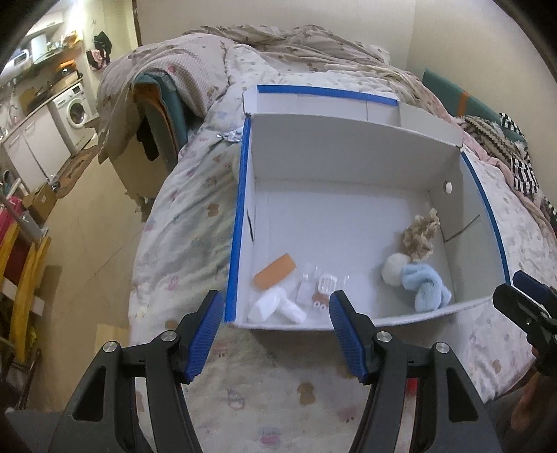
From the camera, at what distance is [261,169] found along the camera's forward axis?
1.024ft

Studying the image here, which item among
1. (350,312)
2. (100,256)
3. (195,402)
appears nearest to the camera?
(350,312)

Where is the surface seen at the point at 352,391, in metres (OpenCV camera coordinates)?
(0.090, 0.180, 0.192)

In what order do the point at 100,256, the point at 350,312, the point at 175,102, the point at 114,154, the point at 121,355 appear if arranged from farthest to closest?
the point at 100,256
the point at 114,154
the point at 175,102
the point at 350,312
the point at 121,355

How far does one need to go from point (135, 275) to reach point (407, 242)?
0.421 m

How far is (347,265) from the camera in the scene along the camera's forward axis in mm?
275

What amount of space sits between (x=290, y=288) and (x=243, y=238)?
110 millimetres

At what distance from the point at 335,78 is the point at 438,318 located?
1005 mm

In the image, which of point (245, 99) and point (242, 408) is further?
point (245, 99)

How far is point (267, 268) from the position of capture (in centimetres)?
26.5

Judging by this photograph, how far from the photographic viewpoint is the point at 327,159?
11.36 inches

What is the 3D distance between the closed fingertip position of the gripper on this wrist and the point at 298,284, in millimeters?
139

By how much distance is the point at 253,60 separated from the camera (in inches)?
27.92

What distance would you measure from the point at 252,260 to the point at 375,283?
0.552 feet

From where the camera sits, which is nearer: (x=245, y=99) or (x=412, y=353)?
(x=412, y=353)

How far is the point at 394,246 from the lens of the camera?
0.941 ft

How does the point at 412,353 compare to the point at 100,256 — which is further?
the point at 100,256

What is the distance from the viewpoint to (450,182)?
0.881 feet

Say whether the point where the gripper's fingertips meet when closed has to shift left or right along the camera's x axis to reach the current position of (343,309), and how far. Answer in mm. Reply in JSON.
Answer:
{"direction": "right", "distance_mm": 33}

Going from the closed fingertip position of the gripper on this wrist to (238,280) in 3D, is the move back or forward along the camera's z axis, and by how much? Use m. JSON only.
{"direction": "forward", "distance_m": 0.033}

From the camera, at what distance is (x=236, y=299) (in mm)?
152

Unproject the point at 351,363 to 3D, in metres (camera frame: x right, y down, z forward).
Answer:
(0.031, 0.052, 0.074)

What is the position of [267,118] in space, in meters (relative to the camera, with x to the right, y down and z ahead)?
(-0.011, -0.141, 0.228)

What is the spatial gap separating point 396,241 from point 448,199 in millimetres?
137

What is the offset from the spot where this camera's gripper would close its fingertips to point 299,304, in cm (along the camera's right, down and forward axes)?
(2.8, 4.7, 12.2)

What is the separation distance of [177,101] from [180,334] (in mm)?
535

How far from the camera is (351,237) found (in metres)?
0.293
